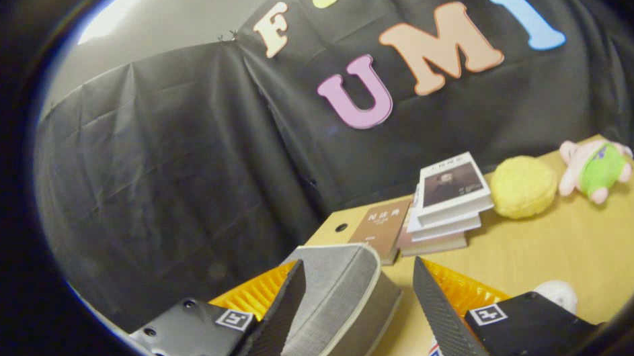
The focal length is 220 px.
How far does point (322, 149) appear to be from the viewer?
3.673ft

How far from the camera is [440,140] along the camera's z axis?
2.349 ft

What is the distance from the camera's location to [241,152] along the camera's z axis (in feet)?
3.41

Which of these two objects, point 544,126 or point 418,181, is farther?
point 418,181

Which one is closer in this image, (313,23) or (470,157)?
(470,157)

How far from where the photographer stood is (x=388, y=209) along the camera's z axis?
67.8cm

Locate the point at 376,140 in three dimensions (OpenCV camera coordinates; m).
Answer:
(0.247, -0.187, 0.900)

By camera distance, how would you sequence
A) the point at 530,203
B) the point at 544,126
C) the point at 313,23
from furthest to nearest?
the point at 313,23 > the point at 544,126 > the point at 530,203

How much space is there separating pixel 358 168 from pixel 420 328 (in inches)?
33.33

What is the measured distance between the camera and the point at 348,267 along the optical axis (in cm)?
29.2

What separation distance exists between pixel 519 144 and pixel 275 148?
108.7 centimetres

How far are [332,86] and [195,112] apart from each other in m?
0.68

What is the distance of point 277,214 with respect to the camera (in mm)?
1071

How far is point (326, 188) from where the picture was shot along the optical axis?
1155mm

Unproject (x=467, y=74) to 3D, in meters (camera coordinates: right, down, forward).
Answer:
(0.479, -0.405, 0.531)

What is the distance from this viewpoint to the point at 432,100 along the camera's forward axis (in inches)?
26.10

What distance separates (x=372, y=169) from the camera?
984 millimetres

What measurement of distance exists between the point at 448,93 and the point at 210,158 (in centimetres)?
102.1

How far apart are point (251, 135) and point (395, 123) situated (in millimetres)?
719

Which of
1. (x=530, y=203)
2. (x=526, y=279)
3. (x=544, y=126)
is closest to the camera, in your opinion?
(x=526, y=279)

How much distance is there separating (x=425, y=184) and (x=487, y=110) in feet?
1.30

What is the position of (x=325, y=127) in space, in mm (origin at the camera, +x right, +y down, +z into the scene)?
(33, -276, 1040)
